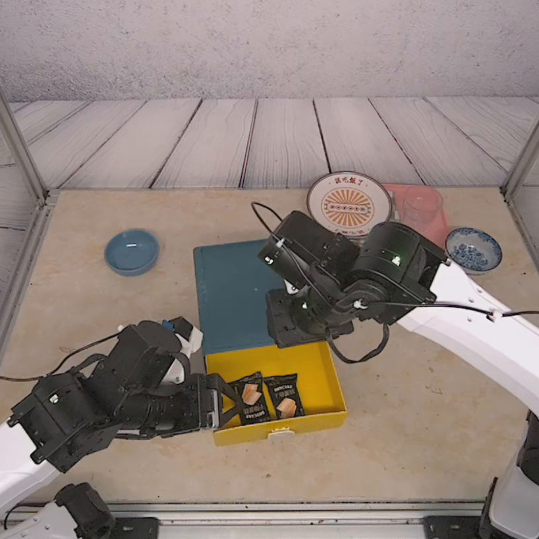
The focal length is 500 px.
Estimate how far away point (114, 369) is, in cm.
53.3
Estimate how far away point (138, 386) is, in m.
0.54
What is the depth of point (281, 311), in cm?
58.6
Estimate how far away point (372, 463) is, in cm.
83.0
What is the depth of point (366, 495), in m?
0.80
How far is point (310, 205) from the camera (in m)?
1.17
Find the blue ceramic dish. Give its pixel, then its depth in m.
(132, 252), 1.102 m
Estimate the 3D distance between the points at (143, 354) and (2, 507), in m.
0.18
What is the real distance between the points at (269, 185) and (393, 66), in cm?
41.3
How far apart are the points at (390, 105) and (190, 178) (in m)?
0.50
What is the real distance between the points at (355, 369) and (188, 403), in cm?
43.7
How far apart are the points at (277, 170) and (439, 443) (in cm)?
68.6
